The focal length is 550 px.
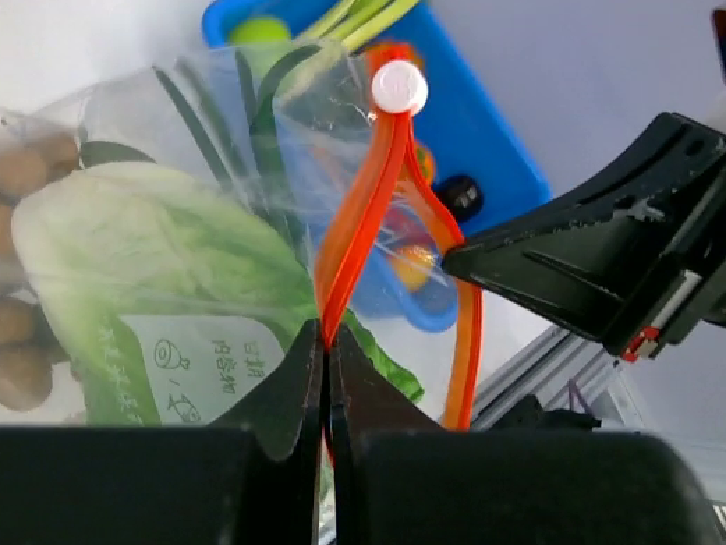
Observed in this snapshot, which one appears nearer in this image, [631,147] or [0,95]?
[631,147]

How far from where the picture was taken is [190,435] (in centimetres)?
3.3

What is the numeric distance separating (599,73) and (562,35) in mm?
75

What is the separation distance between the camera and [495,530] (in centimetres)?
3.0

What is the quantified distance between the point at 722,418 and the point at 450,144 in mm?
569

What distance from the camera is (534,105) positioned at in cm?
82.3

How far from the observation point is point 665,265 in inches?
9.11

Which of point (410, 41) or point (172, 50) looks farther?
point (410, 41)

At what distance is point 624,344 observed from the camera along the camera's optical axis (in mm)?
244

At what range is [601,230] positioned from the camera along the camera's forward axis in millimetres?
238

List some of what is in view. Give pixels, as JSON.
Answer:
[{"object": "orange-red zipper", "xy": [364, 204]}, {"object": "white-green cabbage", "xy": [155, 273]}]

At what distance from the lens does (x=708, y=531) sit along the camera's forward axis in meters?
0.031

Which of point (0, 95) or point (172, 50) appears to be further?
point (172, 50)

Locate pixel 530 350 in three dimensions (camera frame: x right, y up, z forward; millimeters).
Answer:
(241, -113, 799)

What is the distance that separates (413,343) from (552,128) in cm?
40.0

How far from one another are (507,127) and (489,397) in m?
0.352

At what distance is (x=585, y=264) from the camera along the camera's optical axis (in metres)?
0.247

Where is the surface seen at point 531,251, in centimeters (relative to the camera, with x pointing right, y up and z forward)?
(7.5, 0.9, 24.7)
